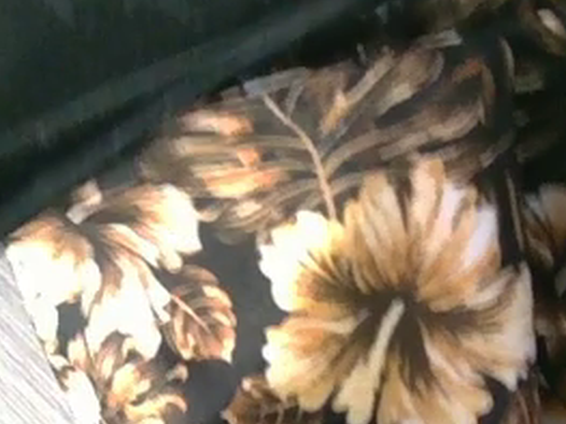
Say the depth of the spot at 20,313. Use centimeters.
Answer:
19.0
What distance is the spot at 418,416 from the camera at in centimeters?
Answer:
8.7
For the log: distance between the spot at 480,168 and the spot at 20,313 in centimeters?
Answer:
12.9
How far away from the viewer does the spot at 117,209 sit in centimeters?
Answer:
9.3
